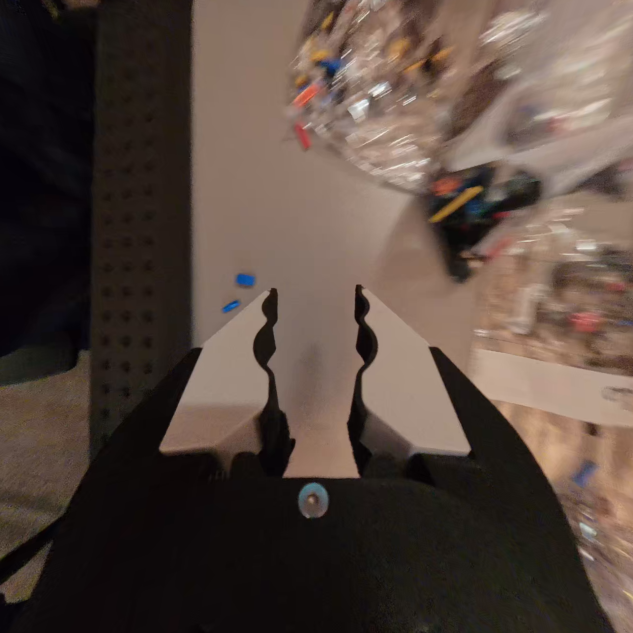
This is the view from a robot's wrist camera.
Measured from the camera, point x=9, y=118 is 8 inches away.
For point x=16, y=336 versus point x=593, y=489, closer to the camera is point x=593, y=489.
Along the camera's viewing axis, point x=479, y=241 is 8 inches out.
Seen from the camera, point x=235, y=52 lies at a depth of 9 inches.
